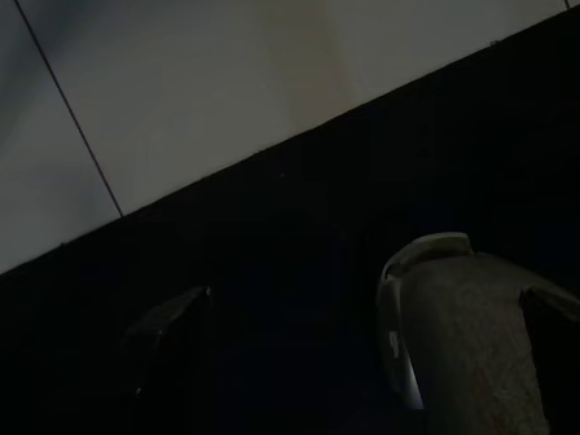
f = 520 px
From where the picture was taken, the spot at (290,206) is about 51.9 centimetres away.
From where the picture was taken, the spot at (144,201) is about 54.1 centimetres away.
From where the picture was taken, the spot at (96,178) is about 54.7 centimetres away.
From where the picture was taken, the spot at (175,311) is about 9.4 centimetres away.
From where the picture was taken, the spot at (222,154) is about 52.6 centimetres away.
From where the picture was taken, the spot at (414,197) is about 50.9 centimetres away.
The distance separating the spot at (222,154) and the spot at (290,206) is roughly 8.6 centimetres.
